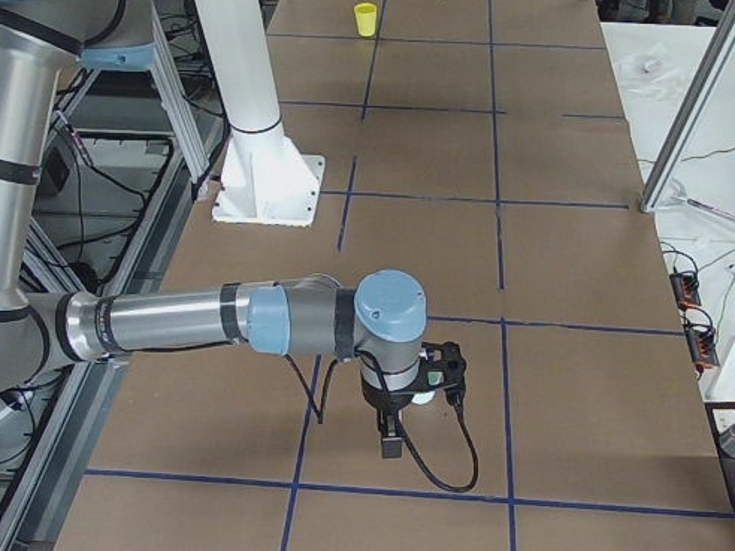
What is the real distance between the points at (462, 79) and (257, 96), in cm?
84.9
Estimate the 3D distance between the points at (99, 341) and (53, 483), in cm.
149.4
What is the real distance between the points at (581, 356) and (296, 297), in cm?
78.1
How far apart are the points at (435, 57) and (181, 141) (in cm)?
97.6
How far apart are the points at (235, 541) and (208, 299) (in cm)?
48.0
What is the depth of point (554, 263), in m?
1.343
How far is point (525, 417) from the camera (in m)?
1.102
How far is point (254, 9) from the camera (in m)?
1.083
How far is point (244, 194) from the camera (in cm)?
145.1
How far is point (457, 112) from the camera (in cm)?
170.0
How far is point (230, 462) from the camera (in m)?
1.052
